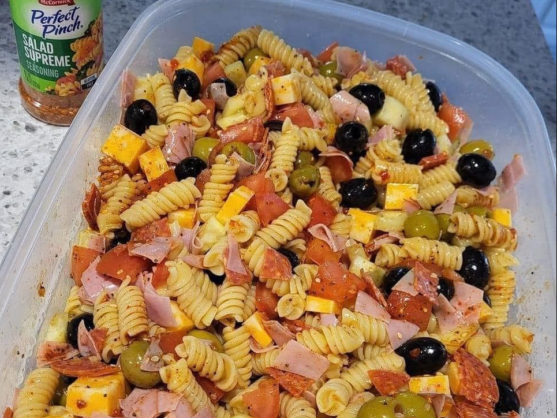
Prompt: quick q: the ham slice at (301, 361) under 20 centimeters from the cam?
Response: no

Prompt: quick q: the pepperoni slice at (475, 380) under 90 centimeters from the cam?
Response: yes

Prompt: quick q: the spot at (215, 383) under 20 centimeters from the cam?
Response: no

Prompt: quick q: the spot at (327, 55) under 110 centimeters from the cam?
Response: yes

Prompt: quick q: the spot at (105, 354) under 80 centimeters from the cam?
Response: yes

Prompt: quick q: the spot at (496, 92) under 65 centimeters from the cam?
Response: yes

